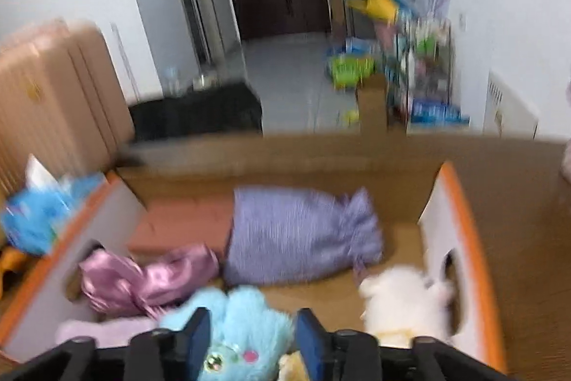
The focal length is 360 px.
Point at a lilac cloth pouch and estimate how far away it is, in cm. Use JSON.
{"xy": [290, 236], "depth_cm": 29.6}
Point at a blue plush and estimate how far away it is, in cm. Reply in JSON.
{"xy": [249, 335], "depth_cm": 23.1}
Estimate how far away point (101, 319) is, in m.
0.305
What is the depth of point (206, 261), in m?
0.276
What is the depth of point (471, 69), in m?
1.264
